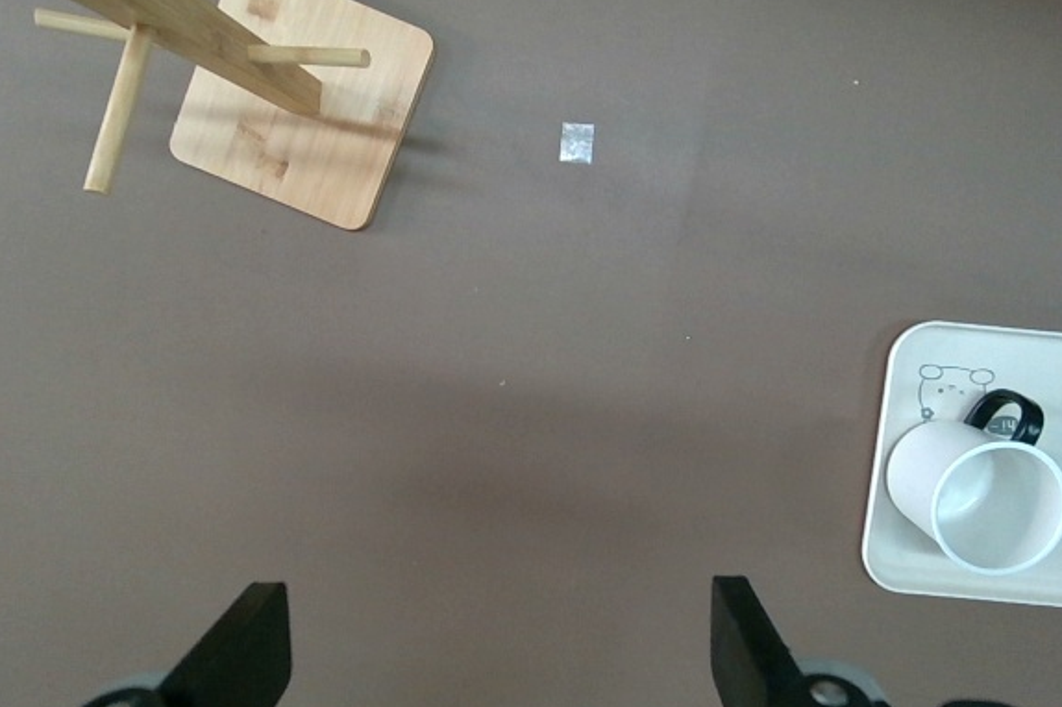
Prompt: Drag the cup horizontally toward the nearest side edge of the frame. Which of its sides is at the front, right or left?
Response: Right.

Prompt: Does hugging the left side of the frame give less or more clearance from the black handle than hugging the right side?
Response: More.

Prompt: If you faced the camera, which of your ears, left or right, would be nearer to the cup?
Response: Left.

